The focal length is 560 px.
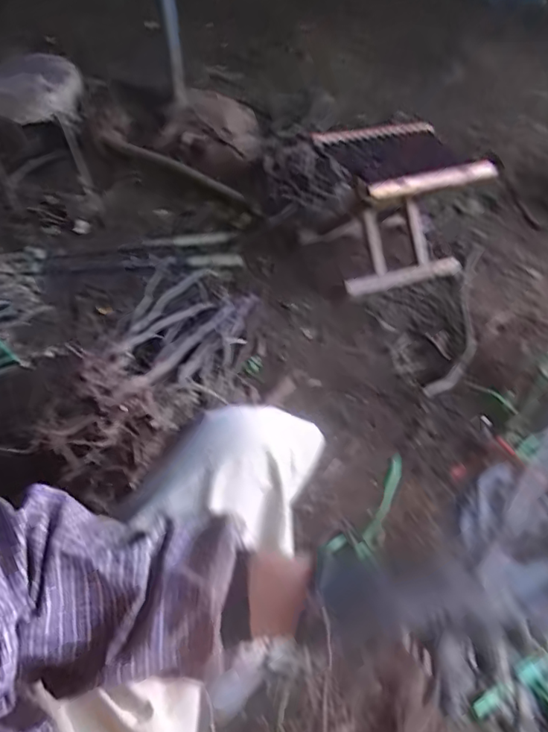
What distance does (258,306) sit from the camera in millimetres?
1325

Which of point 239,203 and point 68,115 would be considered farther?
point 239,203

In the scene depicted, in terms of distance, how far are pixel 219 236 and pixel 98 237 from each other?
1.092ft

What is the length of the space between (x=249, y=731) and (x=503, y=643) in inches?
21.49

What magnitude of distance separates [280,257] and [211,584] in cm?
121.3

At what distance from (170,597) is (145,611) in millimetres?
18

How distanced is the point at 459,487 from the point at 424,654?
0.748m

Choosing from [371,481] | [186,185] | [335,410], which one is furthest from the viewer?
[186,185]

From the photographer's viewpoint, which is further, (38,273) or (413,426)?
(38,273)

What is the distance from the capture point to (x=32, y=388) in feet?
3.887

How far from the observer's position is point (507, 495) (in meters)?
1.023

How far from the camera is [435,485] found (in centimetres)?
105.2

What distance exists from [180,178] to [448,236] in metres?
0.788

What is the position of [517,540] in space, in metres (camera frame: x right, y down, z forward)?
(0.422, 0.303, 0.965)

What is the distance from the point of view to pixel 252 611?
0.372 m

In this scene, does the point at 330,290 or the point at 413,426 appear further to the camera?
the point at 330,290

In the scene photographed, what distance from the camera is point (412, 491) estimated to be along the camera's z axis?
41.20 inches

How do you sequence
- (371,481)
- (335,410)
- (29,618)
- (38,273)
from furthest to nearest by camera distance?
(38,273) → (335,410) → (371,481) → (29,618)

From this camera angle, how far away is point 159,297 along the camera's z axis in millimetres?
1163

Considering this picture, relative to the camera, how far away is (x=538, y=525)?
96.4 cm

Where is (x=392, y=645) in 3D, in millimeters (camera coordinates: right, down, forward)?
(74, 173, 346)

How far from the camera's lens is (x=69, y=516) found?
1.278 ft

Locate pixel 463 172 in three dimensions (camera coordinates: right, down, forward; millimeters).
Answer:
(420, -429, 1235)
